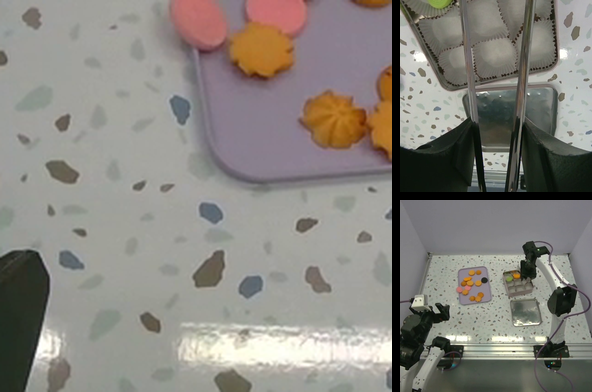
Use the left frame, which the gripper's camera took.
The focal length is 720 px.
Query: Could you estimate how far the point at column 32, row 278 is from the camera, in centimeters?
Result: 14.5 cm.
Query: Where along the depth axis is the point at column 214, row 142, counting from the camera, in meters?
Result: 0.459 m.
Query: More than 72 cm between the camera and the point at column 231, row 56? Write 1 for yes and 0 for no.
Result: 0
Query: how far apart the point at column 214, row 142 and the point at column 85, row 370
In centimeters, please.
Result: 15.6 cm.
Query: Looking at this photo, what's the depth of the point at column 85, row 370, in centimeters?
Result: 40.2 cm.
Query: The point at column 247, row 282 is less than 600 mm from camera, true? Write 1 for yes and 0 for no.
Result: 1
